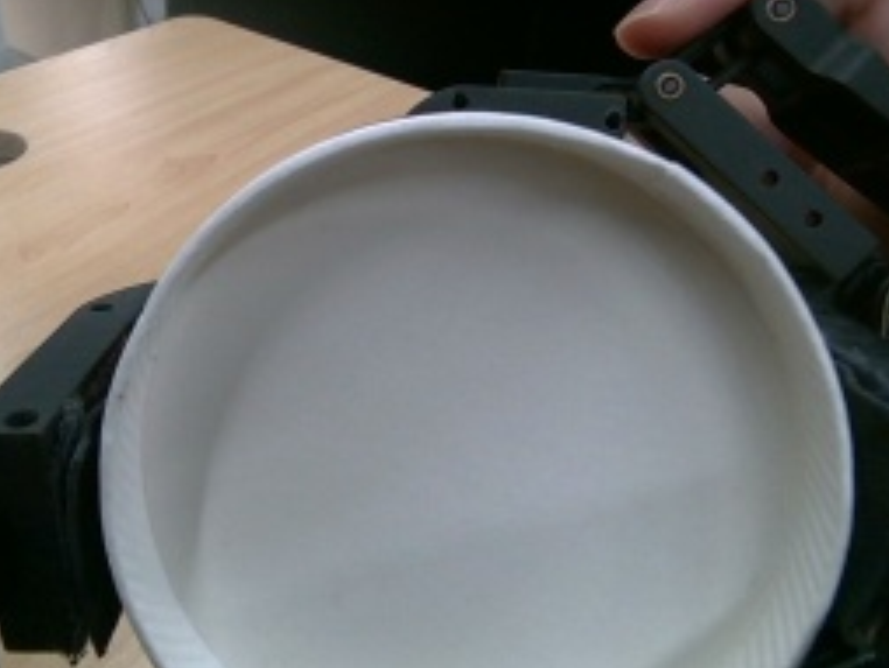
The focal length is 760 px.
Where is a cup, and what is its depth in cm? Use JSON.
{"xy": [467, 424], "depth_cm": 8.2}
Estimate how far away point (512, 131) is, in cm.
7.7
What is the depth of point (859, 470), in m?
0.076
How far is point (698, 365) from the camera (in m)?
0.081
